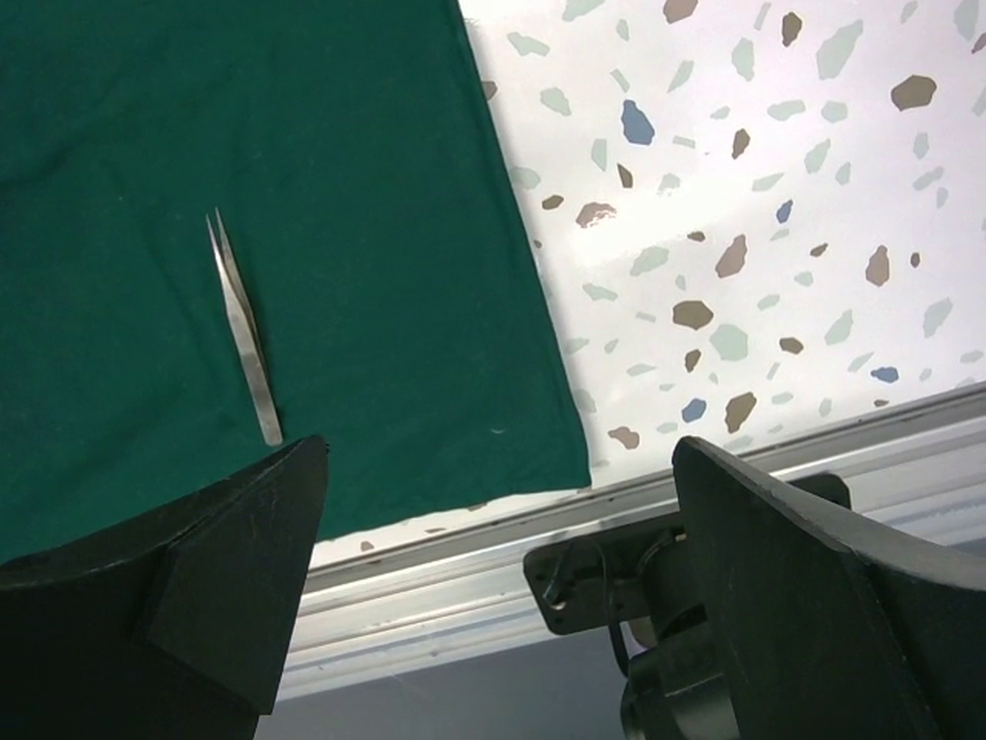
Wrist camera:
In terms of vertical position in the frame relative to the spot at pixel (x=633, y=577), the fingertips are further up.
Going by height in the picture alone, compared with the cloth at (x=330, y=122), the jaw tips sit lower.
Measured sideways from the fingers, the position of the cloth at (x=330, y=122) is 3.1 inches left.
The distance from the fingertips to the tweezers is 8.5 inches.
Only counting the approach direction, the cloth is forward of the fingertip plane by 7.2 inches.
